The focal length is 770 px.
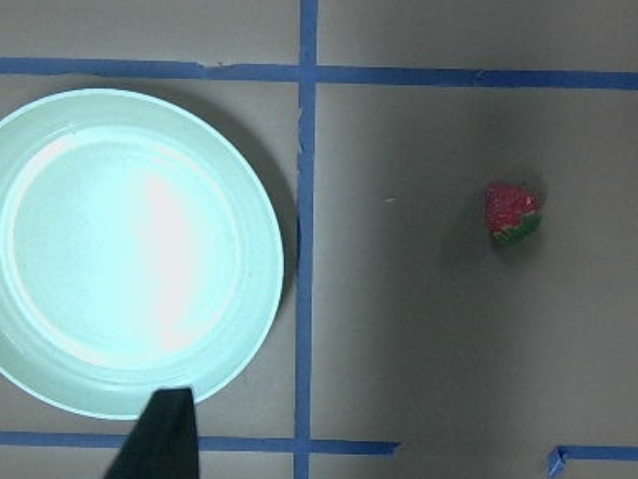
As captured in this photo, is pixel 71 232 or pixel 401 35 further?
pixel 71 232

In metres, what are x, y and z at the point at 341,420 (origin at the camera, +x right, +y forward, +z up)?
(0.015, 0.493, -0.116)

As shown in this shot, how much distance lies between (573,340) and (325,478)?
0.183 meters

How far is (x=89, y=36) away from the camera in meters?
0.445

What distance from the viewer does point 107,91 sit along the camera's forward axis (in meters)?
0.435

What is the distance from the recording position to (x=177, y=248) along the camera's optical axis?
1.537ft

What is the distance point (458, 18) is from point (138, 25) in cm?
18.2

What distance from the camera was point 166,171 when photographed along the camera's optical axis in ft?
1.500

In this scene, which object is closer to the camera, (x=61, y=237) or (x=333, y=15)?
(x=333, y=15)

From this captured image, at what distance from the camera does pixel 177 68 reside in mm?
446

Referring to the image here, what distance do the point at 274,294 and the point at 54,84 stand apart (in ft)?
0.579

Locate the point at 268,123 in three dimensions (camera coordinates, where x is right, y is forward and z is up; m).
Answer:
(-0.030, 0.450, 0.068)

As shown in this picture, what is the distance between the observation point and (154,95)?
1.480ft

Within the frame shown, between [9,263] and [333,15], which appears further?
[9,263]

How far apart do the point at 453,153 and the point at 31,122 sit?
0.243 meters

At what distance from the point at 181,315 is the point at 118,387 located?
0.060 meters

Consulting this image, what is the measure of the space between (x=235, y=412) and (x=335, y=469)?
0.075m

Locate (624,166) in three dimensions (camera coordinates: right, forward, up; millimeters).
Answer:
(180, 441, 43)

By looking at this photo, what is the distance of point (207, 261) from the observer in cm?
46.9

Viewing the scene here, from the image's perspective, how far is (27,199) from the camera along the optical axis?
468 millimetres

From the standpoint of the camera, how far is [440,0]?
1.400 feet
